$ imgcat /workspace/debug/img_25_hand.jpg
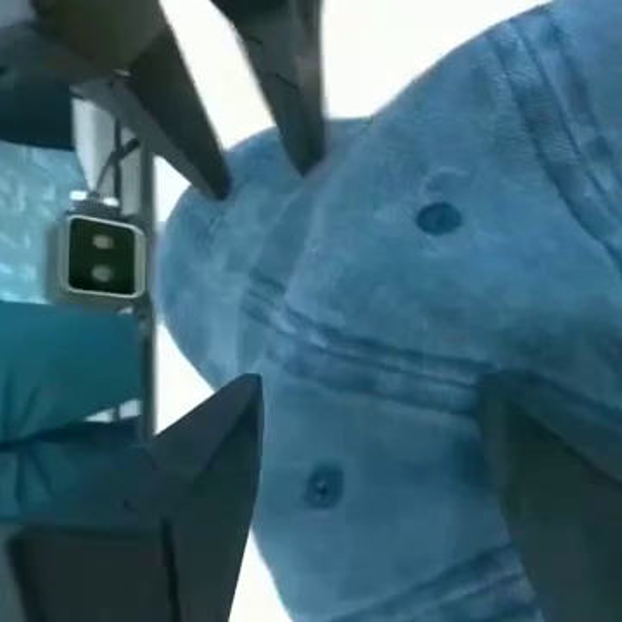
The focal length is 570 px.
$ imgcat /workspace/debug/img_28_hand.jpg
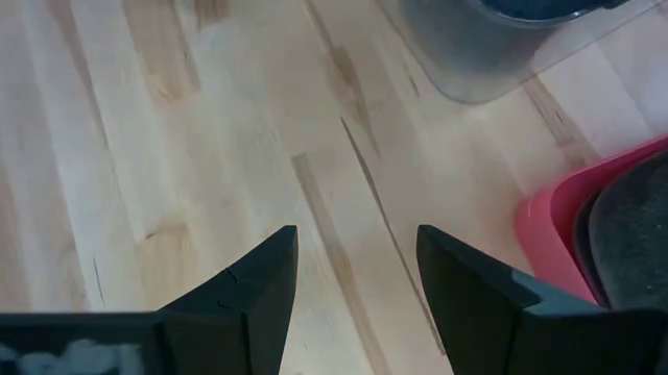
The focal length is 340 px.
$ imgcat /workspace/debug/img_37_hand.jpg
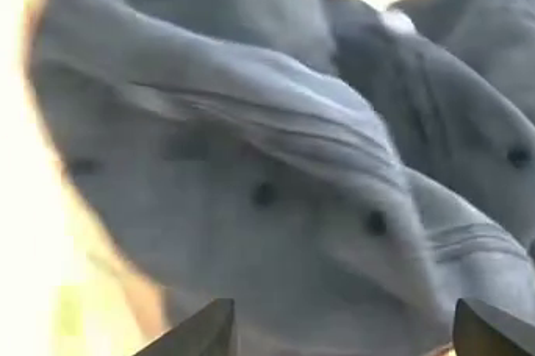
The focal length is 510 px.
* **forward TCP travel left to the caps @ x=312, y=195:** 6 cm
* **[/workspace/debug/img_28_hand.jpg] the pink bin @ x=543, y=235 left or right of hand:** Right
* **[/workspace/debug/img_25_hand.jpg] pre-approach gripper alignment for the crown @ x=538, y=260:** Right 3 cm, up 3 cm
